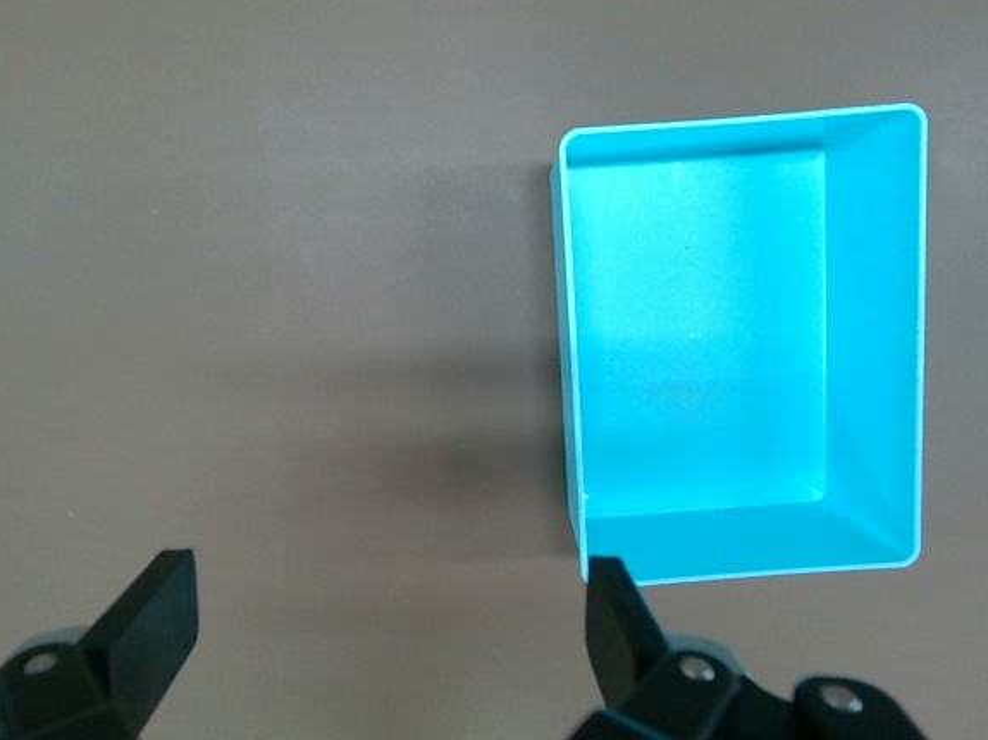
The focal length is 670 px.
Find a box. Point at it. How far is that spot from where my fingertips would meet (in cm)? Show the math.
Where the fingertips would meet: at (397, 572), depth ≈ 16.4 cm
Box: at (567, 345), depth ≈ 49.9 cm
Ahead = object depth − fingertip depth = 49.9 − 16.4 = 33.5 cm
Right of the fingertips ≈ 10.5 cm
Down from the fingertips ≈ -4.8 cm
Distance = √(ahead² + right² + down²) = √(33.5² + 10.5² + (-4.8)²) = 35.4 cm
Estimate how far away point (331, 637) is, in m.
0.582
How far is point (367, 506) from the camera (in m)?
0.568
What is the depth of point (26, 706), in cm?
9.7
